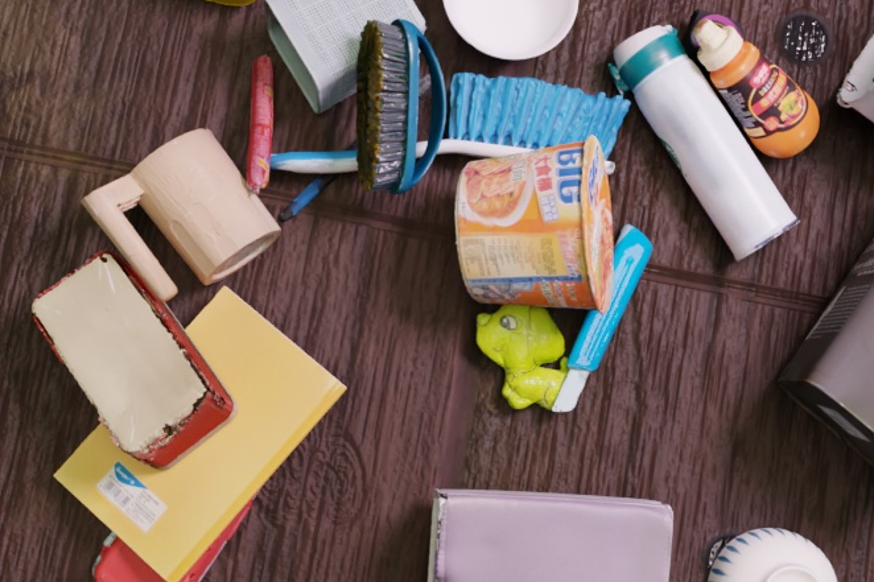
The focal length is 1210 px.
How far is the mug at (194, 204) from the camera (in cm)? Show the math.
Edges: (142, 160), (227, 277)
Physical span across the line of sight: about 11.9 cm
Apparent span = sqrt((227 - 142)^2 + (277 - 160)^2) = 145 px
Distance from the camera = focal length * physical span / apparent span = 1210 * 11.9 / 145 = 99.3 cm
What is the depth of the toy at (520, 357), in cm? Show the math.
Edges: (518, 305), (518, 410)
Physical span across the line of sight: about 9.2 cm
Apparent span = 410 - 305 = 105 px
Distance from the camera = focal length * physical span / apparent span = 1210 * 9.2 / 105 = 106.0 cm
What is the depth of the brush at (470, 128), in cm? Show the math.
Edges: (273, 155), (620, 130)
Physical span across the line of sight: about 30.5 cm
Apparent span = sqrt((620 - 273)^2 + (155 - 130)^2) = 348 px
Distance from the camera = focal length * physical span / apparent span = 1210 * 30.5 / 348 = 106.0 cm
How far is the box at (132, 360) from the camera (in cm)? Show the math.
Edges: (68, 272), (191, 448)
Physical span across the line of sight: about 17.1 cm
Apparent span = sqrt((191 - 68)^2 + (448 - 272)^2) = 215 px
Distance from the camera = focal length * physical span / apparent span = 1210 * 17.1 / 215 = 96.2 cm
